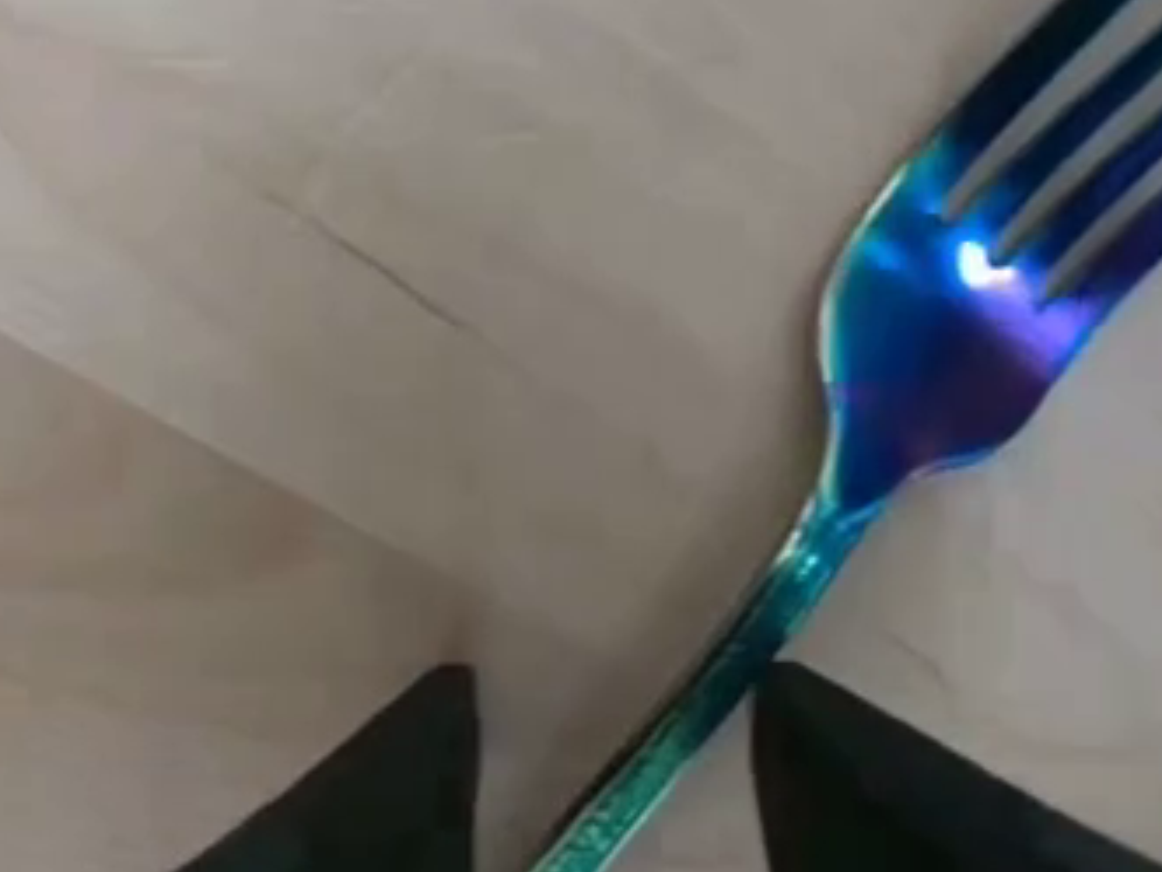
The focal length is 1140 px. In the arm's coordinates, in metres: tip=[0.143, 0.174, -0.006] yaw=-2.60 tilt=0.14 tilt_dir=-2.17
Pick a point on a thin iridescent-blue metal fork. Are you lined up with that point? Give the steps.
Thin iridescent-blue metal fork: at (911, 351)
Where the gripper would land: (584, 658)
Offset right in the picture ≈ 0.031 m
Offset up in the picture ≈ 0.032 m
Picture right, in the arm's axes = (cos(yaw), sin(yaw)) = (cos(-2.60), sin(-2.60)) = (-0.857, -0.516)
Picture up, in the arm's axes = (-sin(yaw), cos(yaw)) = (0.516, -0.857)
Move = offset right × picture right + offset up × picture up = 0.031 × (-0.857, -0.516) + 0.032 × (0.516, -0.857) = (-0.010, -0.043) m
New position = tip + move = (0.143, 0.174) + (-0.010, -0.043) = (0.133, 0.131) m
Distance to move = √((-0.010)² + (-0.043)²) = 0.044 m
Lined up (within 0.02 m)? 0.044 ≥ 0.02, so no
